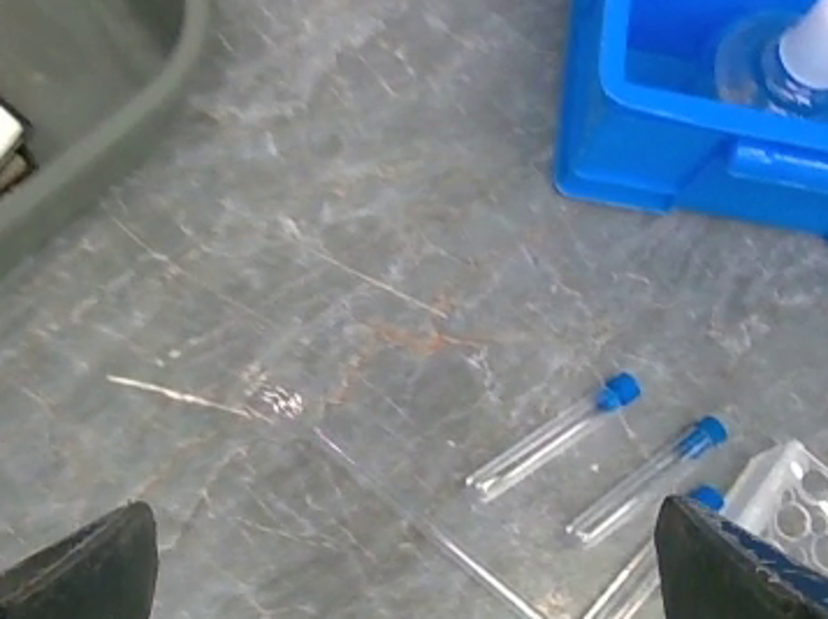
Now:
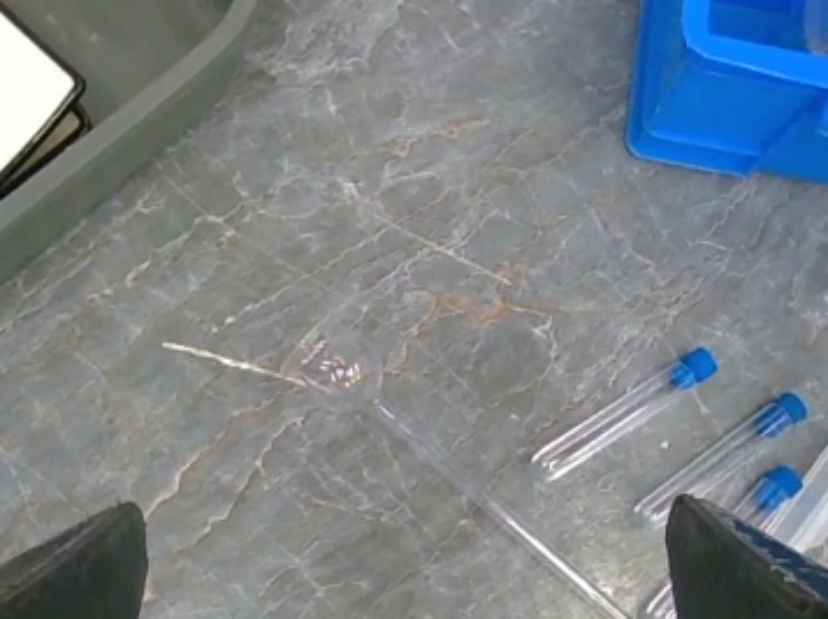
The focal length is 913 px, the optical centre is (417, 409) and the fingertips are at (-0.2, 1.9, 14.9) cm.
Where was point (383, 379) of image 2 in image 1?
[325, 409]
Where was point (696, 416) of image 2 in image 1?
[624, 439]
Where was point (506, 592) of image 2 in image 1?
[446, 612]
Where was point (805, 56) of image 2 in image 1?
[714, 103]
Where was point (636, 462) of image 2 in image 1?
[567, 484]
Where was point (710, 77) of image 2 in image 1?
[627, 122]
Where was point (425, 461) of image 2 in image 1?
[366, 488]
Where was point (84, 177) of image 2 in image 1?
[33, 216]
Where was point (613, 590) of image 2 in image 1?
[548, 607]
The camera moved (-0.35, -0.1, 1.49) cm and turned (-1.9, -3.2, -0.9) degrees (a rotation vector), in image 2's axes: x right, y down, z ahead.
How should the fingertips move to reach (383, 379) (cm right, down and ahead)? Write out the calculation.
In image 1: (325, 409)
Lens distortion: small
Without the rotation = (325, 409) rotated by (1.9, 3.2, 0.9) degrees = (376, 378)
Parallax in x = 376 - 383 = -7 px, too small to triangulate
Depth ≈ 37.0 cm
Right of the camera = (x - centre x) · depth / focal length = (383 - 417) · 37.0 / 913 = -1.4 cm
Down from the camera = (y - centre y) · depth / focal length = (379 - 409) · 37.0 / 913 = -1.2 cm
Offset = (right, down, depth) - fingertips = (-1.4, -1.2, 37.0) - (-0.2, 1.9, 14.9) = (-1.2, -3.1, 22.1) cm
Between the fingers? no
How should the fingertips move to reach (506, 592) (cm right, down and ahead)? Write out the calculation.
In image 1: (446, 612)
Lens distortion: small
Without the rotation = (446, 612) rotated by (1.9, 3.2, 0.9) degrees = (494, 582)
Parallax in x = 494 - 506 = -12 px
Pixels from centre = 494 - 417 = 77 px
Depth = (focal length · move right - pixels from centre · move ahead) / parallax = (913 · (-0.35) - 77 · 1.49) / (-12) = (-319.55 - 114.73) / (-12) = -434.28 / (-12) = 36.2 cm
Right of the camera = (x - centre x) · depth / focal length = (506 - 417) · 36.2 / 913 = 3.5 cm
Down from the camera = (y - centre y) · depth / focal length = (592 - 409) · 36.2 / 913 = 7.3 cm
Offset = (right, down, depth) - fingertips = (3.5, 7.3, 36.2) - (-0.2, 1.9, 14.9) = (3.7, 5.4, 21.3) cm
Between the fingers? no
